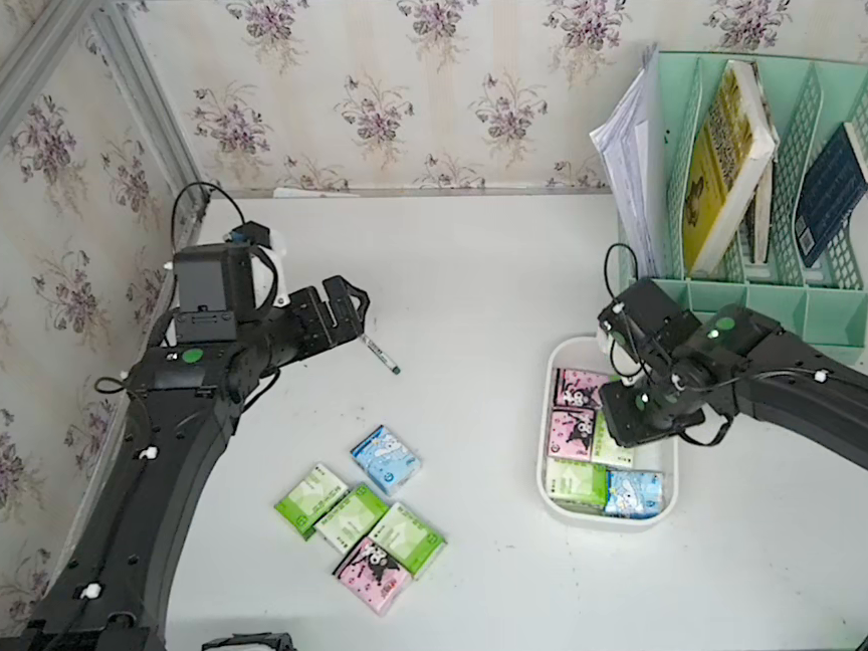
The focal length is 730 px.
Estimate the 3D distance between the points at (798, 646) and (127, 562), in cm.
68.9
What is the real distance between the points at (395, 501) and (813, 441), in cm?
52.1
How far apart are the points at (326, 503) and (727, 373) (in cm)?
52.8
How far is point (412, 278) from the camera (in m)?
1.23
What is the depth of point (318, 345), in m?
0.72
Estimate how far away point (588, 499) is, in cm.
86.8
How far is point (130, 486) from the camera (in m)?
0.47
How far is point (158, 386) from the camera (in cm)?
54.6
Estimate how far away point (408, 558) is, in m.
0.83
